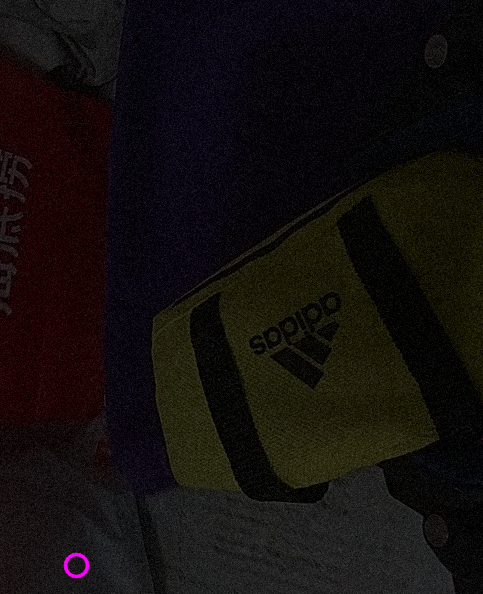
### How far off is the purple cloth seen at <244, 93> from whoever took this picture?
10.5 inches

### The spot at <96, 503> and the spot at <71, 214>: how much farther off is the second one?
1.5 inches

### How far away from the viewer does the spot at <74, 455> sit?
11.0 inches

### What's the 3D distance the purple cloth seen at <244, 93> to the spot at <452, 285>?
8.8 inches

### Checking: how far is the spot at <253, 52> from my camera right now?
10.5 inches

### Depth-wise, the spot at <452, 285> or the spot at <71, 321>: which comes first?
The spot at <452, 285>

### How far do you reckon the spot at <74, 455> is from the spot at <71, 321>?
3.5 inches

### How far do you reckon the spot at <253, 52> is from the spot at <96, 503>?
11.5 inches

